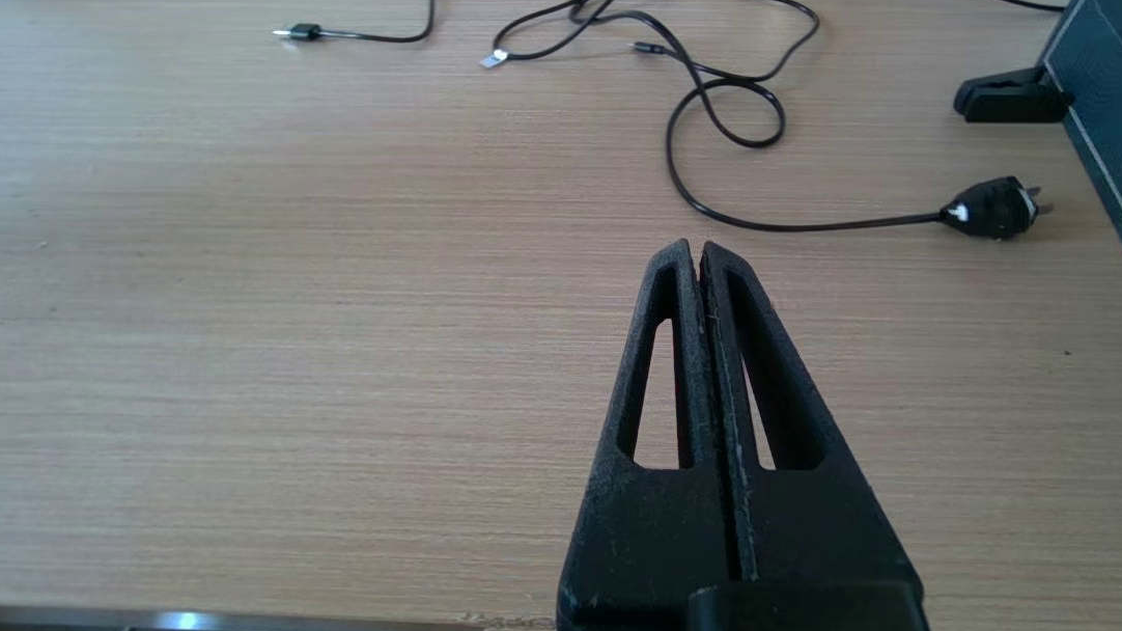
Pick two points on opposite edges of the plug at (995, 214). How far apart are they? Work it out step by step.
Actual size ≈ 3.2 cm
Endpoints: (981, 183), (1006, 238)
Apparent size = √((1006 - 981)² + (238 - 183)²) = 60 px
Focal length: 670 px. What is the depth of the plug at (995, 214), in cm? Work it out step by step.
Distance from the camera = focal length × actual size / apparent size = 670 × 3.2 / 60 = 35.7 cm
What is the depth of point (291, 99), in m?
0.421
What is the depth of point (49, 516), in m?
0.268
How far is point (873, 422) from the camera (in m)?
0.288
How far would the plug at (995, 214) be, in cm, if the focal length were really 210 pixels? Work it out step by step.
Distance from the camera = focal length × actual size / apparent size = 210 × 3.2 / 60 = 11.2 cm
